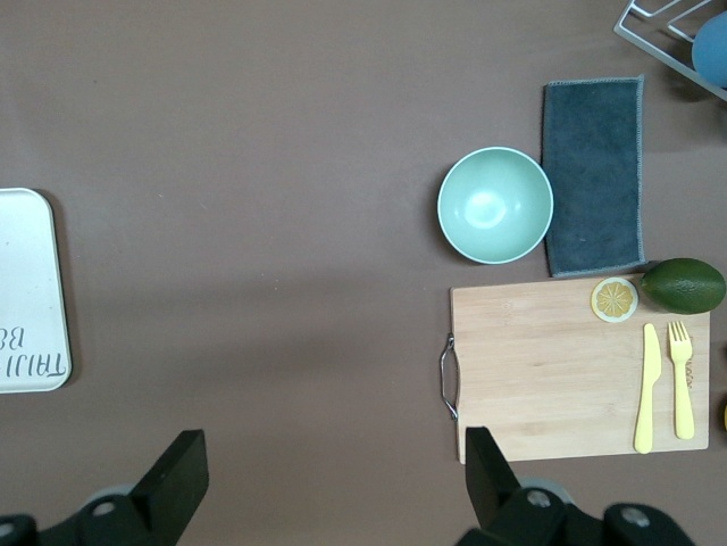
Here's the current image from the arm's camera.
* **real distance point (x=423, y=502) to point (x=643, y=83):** 0.611 m
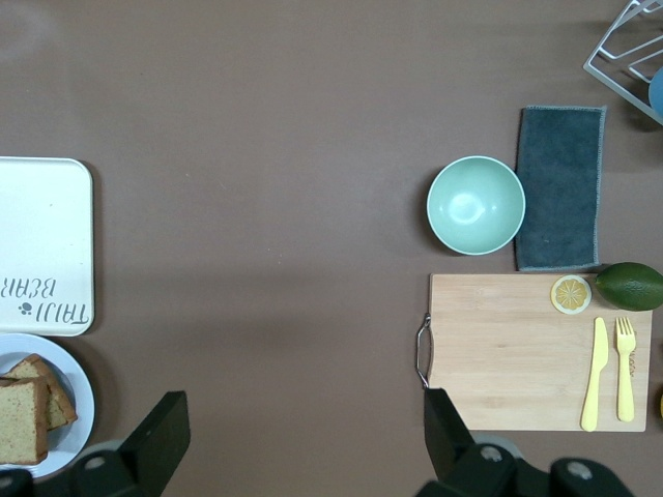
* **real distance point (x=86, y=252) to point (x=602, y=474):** 0.665 m
